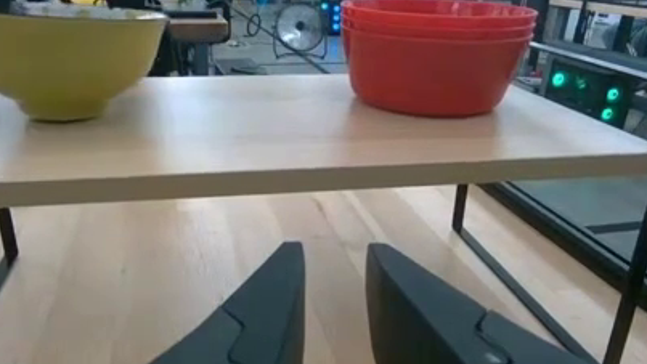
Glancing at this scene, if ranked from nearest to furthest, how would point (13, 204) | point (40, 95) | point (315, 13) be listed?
1. point (13, 204)
2. point (40, 95)
3. point (315, 13)

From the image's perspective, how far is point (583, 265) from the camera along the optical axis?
0.46 m

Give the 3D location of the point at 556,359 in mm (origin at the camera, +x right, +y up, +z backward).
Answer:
(27, -21, -62)

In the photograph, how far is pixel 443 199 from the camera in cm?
56.5

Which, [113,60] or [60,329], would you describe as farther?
[60,329]

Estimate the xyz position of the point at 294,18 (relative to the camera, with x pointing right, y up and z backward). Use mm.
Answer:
(-146, 795, -2537)

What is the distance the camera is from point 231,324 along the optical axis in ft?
0.22

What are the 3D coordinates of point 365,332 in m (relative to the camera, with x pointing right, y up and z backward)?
(0.028, -0.104, -0.358)

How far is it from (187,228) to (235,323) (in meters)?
0.41

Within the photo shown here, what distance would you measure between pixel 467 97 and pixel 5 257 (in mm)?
370

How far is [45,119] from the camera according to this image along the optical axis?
11.11 inches

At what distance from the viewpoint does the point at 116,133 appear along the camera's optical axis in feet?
0.89

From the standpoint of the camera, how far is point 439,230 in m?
0.50

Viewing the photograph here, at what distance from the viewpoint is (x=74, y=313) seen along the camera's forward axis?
34.8 centimetres

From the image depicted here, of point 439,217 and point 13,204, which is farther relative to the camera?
point 439,217

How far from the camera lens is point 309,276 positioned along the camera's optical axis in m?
0.41

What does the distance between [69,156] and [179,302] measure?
0.17 m

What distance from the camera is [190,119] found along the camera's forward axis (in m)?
0.30

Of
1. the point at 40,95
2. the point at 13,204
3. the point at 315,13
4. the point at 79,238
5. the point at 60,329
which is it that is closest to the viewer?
the point at 13,204

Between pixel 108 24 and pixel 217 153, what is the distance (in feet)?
0.28

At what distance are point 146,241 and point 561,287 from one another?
34.6cm

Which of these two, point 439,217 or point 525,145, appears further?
point 439,217

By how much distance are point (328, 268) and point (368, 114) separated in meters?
0.15
